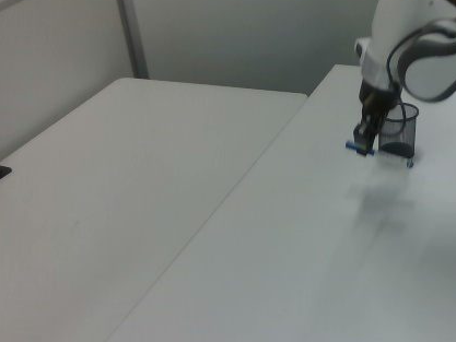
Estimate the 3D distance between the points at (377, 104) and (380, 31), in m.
0.143
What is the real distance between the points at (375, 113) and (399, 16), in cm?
20.0
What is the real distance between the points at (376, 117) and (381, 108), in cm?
3.5
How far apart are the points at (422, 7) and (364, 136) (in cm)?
25.6
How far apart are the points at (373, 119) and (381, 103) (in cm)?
3.8
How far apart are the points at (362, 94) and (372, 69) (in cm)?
6.9
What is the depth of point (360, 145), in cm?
129.8
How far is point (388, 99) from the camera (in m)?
1.188
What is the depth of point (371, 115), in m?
1.216
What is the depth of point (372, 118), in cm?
121.9
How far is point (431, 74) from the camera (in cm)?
100.4
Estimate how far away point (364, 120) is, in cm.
122.6
